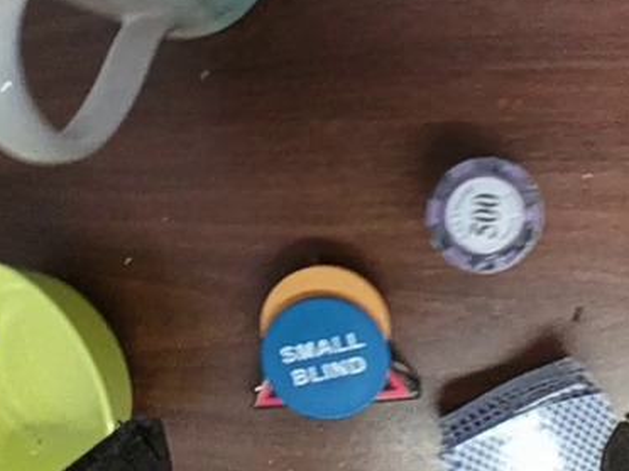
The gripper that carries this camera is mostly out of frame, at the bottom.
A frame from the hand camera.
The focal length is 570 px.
From the end effector fingertips to the chip it is 11.4 cm.
The lateral move that lines the hand up with the blue disc is 2.3 cm to the left.
For the fingertips to be even with the blue disc, the arm must advance 9.0 cm.
